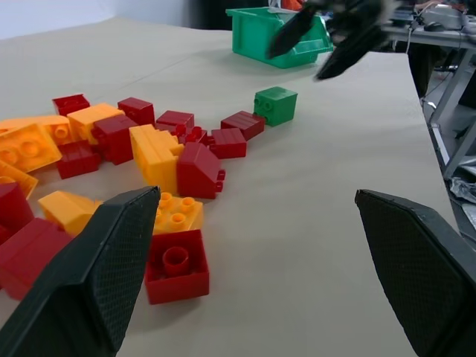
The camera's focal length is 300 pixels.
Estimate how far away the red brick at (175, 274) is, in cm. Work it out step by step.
True span ≈ 3.1 cm
Endpoints: (169, 233), (180, 299)
Span in the image = sqrt((180 - 169)^2 + (299 - 233)^2) = 67 px
Distance from the camera = focal length * true span / span in the image = 300 * 3.1 / 67 = 13.9 cm
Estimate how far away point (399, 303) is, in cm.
7.6
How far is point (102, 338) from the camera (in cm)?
6.3
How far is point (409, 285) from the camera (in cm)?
7.2
